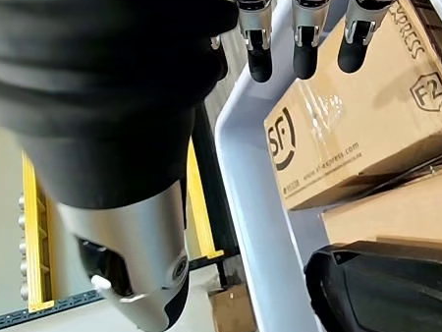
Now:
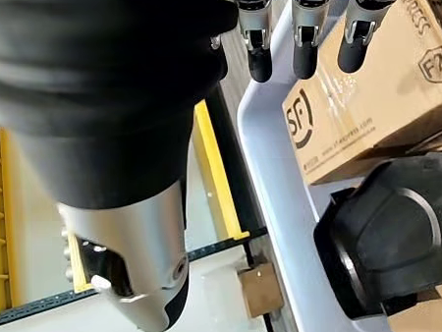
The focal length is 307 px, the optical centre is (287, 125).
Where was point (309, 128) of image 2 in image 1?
[291, 149]
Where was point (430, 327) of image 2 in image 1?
out of view
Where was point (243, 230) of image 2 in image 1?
[217, 248]
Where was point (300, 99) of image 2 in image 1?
[282, 118]
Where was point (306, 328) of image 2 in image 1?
out of view
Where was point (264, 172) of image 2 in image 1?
[242, 193]
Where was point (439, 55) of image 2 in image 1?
[433, 82]
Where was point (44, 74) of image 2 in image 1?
on the gripper
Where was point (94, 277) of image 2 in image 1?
on the gripper
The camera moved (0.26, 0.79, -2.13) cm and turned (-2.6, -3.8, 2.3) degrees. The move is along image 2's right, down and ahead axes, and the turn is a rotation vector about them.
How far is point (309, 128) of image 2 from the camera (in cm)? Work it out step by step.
Same point in image 1: (291, 149)
Lens distortion: small
With the camera's turn undone = (291, 149) rotated by (2.6, 3.8, -2.3) degrees = (312, 134)
Parallax in y = 134 - 128 = 6 px, too small to triangulate
Depth ≈ 40.4 cm
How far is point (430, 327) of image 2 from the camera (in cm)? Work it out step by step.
Same point in image 1: out of view, so can't triangulate
Depth ≈ 35.8 cm
